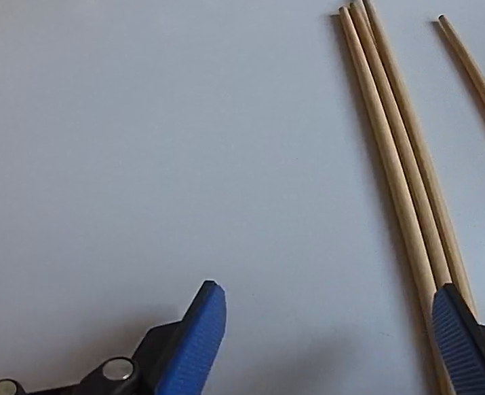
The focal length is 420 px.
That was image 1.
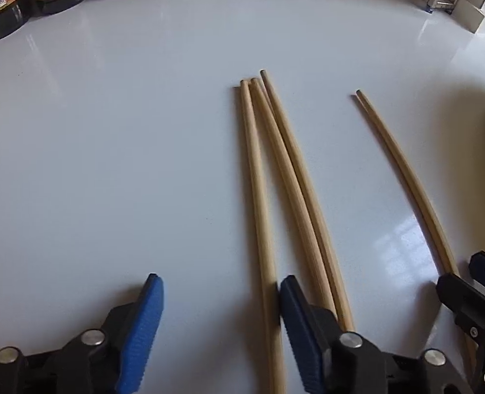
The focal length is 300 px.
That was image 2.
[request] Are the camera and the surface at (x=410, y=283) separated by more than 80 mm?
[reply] yes
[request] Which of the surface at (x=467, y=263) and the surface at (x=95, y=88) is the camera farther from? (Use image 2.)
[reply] surface at (x=95, y=88)
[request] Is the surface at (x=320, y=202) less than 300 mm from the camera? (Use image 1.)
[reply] yes
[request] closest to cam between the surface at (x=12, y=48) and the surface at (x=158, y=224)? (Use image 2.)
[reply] surface at (x=158, y=224)
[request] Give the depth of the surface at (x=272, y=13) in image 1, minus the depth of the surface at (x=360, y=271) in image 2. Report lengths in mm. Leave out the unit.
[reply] 61
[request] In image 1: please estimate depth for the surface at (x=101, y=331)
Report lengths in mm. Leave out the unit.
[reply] 143
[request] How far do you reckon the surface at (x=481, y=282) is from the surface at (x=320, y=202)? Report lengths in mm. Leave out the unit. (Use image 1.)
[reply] 71
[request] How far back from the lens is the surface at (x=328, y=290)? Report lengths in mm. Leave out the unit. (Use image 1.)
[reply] 143
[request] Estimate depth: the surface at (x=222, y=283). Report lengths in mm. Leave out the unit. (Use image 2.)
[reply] 126
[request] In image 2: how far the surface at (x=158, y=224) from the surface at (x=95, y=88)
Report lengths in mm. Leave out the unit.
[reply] 111
